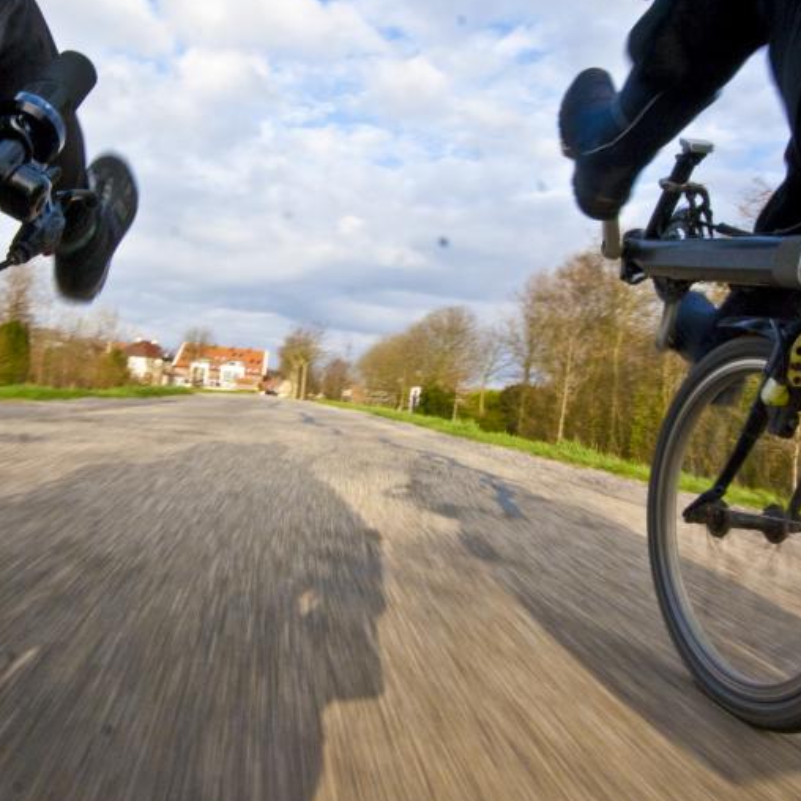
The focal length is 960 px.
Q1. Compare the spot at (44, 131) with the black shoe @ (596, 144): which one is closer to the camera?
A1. Closer: the spot at (44, 131)

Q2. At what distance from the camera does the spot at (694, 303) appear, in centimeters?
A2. 155.2 cm or so.

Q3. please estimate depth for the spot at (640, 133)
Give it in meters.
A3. 1.505 m or so.

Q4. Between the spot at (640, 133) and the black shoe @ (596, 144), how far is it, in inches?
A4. 3.8 in or so.

